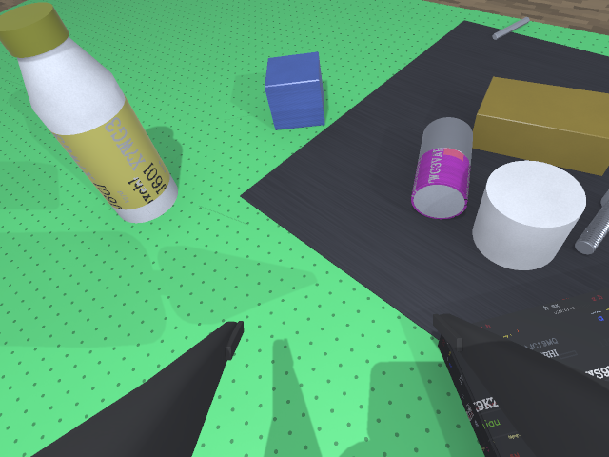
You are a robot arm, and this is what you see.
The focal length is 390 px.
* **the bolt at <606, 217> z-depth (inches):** 8.5
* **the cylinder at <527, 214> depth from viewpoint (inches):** 7.6
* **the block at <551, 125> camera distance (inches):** 9.6
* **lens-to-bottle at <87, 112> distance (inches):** 8.6
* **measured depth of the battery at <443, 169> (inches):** 9.0
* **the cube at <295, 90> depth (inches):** 11.8
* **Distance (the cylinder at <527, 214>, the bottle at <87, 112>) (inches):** 9.4
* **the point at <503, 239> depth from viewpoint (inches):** 8.1
